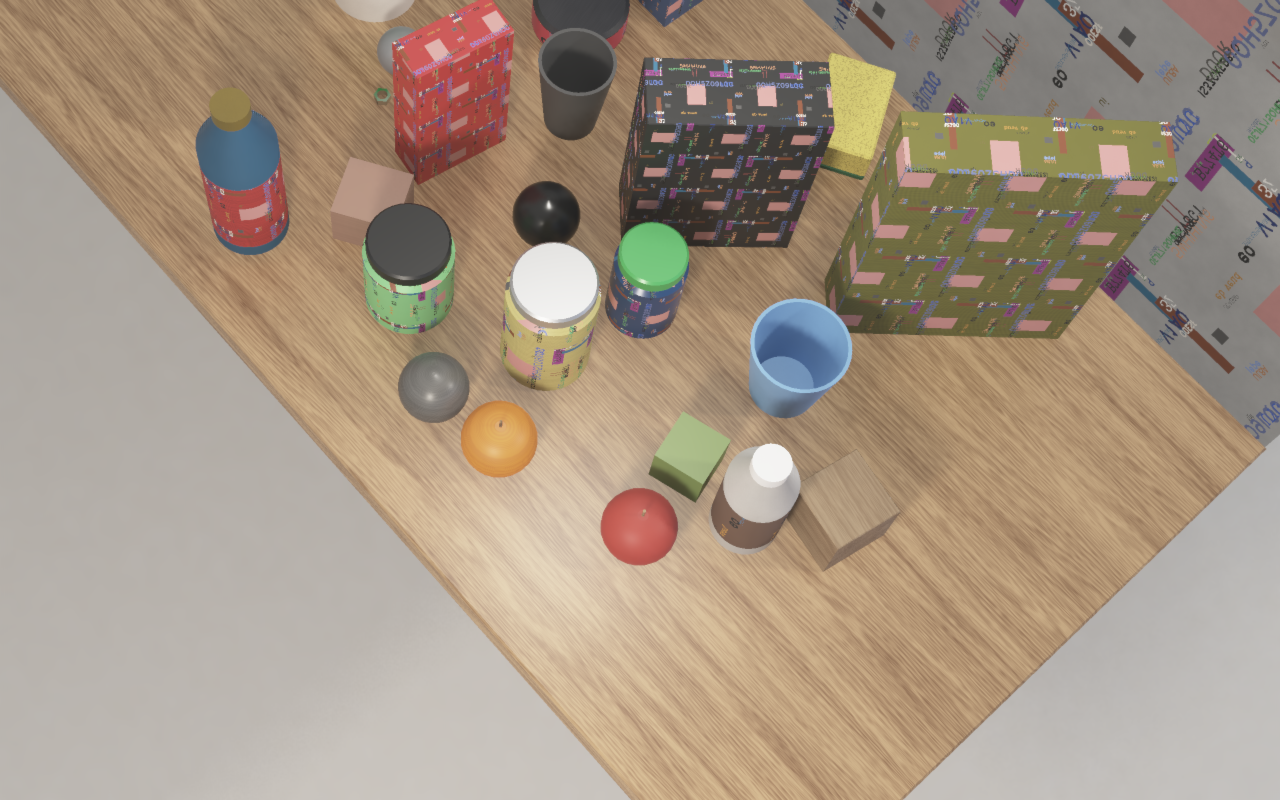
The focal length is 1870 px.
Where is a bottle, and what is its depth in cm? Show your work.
Pixel: (754, 499)
Opposite edges: (722, 482), (787, 514)
Apparent size = sqrt((787 - 722)^2 + (514 - 482)^2) = 72 px
Real size ≈ 5.4 cm
Depth = focal length * real size / apparent size = 1870 * 5.4 / 72 = 140.2 cm
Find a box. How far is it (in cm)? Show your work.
Pixel: (995, 222)
Opposite edges: (851, 221), (1139, 232)
Apparent size = sqrt((1139 - 851)^2 + (232 - 221)^2) = 288 px
Real size ≈ 21.8 cm
Depth = focal length * real size / apparent size = 1870 * 21.8 / 288 = 141.5 cm
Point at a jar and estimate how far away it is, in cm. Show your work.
Pixel: (408, 268)
Opposite edges: (363, 268), (454, 268)
Apparent size = 454 - 363 = 91 px
Real size ≈ 7.0 cm
Depth = focal length * real size / apparent size = 1870 * 7.0 / 91 = 143.8 cm
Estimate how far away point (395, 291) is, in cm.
145.5
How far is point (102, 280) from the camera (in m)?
2.232
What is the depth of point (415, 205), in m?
1.463
